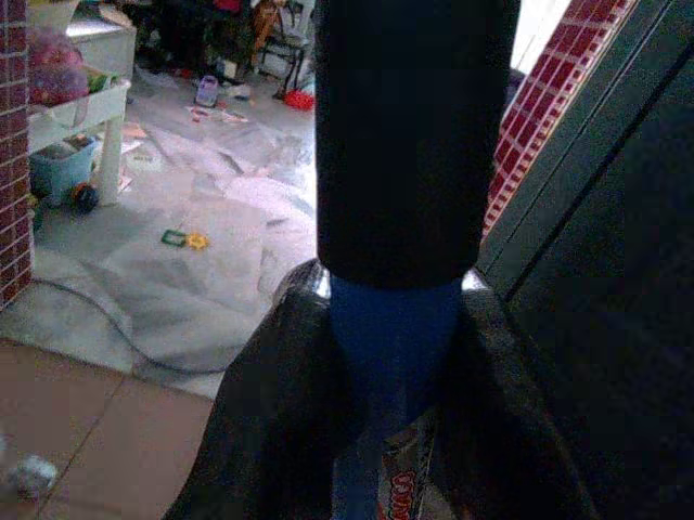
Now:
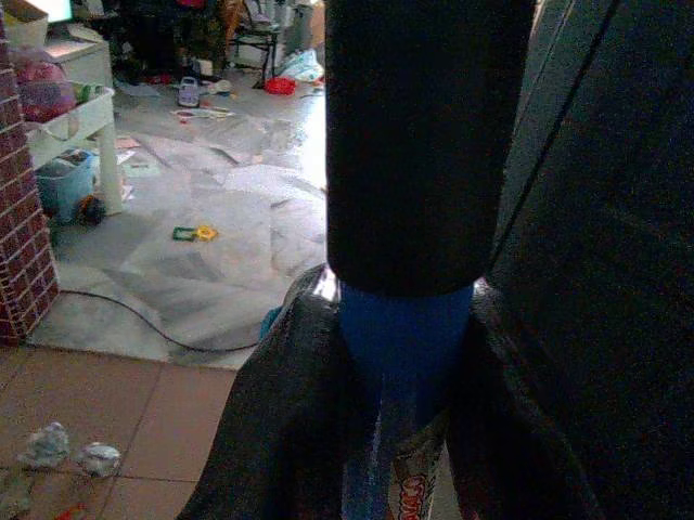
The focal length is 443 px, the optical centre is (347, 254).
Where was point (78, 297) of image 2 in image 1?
[50, 289]
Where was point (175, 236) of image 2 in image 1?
[164, 239]
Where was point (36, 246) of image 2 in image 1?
[15, 232]
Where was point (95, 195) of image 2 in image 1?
[91, 182]
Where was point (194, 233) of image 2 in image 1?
[185, 239]
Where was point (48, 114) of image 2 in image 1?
[56, 99]
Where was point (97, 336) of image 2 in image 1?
[60, 335]
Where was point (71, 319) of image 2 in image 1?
[37, 311]
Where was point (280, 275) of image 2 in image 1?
[264, 299]
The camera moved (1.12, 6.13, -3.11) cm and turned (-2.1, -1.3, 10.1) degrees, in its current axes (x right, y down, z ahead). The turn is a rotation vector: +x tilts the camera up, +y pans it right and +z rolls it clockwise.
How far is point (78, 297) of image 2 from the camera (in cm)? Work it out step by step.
Same point in image 1: (50, 289)
Lens distortion: small
Corrected for the turn = (50, 289) rotated by (2.1, 1.3, -10.1) degrees = (75, 322)
Shift in y = 322 - 297 = 25 px
Pixels from centre = 322 - 254 = 68 px
Depth = (focal length * move down - pixels from centre * move ahead) / shift = (443 * 6.13 - 68 * (-3.11)) / 25 = (2715.59 - (-211.48)) / 25 = 2927.07 / 25 = 117.1 cm
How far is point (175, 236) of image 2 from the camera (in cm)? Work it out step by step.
Same point in image 1: (164, 239)
Lens distortion: small
Corrected for the turn = (164, 239) rotated by (2.1, 1.3, -10.1) degrees = (174, 254)
Shift in y = 254 - 236 = 18 px
Pixels from centre = 254 - 254 = 0 px
Depth = (focal length * move down - pixels from centre * move ahead) / shift = (443 * 6.13 - 0 * (-3.11)) / 18 = (2715.59 - 0) / 18 = 2715.59 / 18 = 150.9 cm
